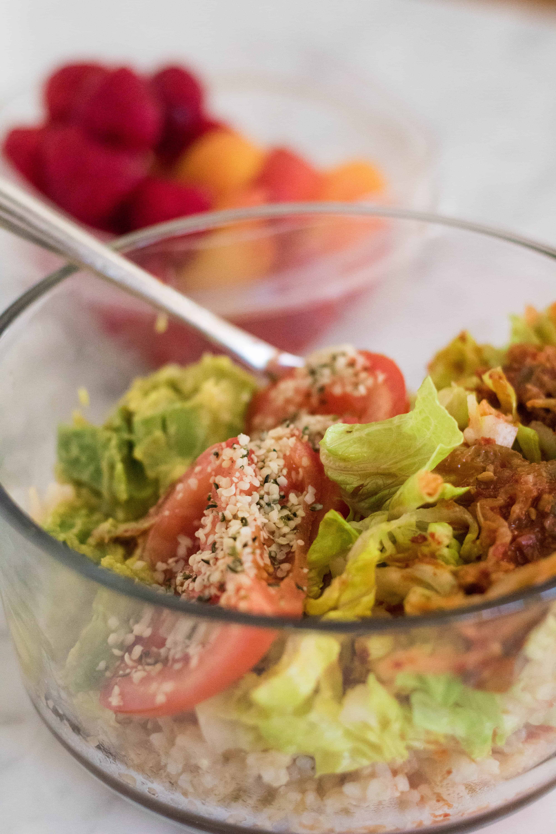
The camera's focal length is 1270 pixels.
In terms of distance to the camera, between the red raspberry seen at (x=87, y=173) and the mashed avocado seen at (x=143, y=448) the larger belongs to the red raspberry.
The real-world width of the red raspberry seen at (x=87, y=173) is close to two centimetres.
